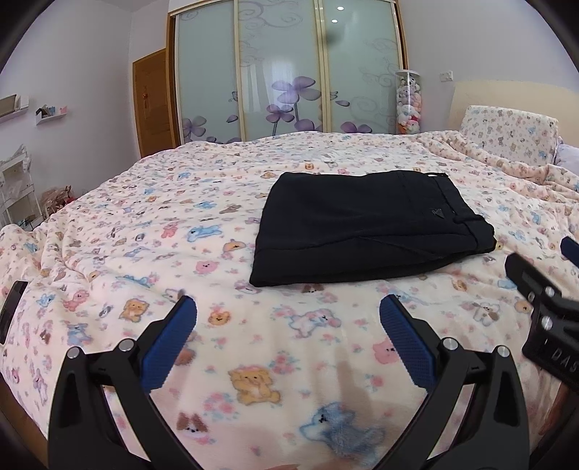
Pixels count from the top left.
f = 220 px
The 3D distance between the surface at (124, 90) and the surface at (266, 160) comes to 3.2 meters.
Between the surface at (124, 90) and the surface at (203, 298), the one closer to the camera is the surface at (203, 298).
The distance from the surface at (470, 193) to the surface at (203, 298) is 0.6 meters.
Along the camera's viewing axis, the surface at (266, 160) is 0.8 meters out.
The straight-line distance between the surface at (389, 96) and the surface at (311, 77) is 0.8 meters.
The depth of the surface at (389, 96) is 1.8 meters.
